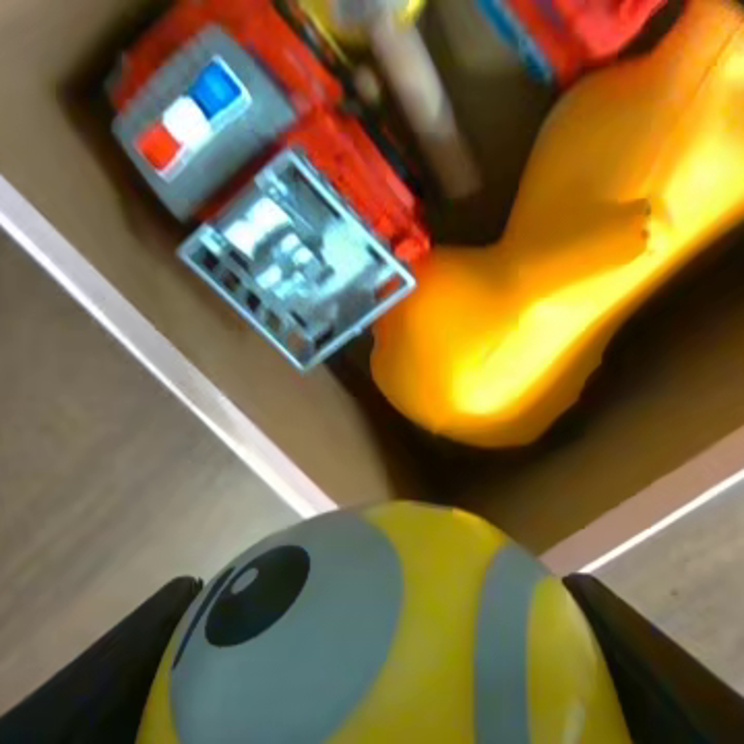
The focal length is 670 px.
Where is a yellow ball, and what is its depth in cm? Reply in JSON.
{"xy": [383, 629], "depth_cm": 6.9}
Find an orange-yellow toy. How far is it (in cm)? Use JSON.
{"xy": [672, 153], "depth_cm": 17.1}
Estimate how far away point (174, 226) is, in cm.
19.5
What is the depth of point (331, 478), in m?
0.187
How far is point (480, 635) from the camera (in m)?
0.069
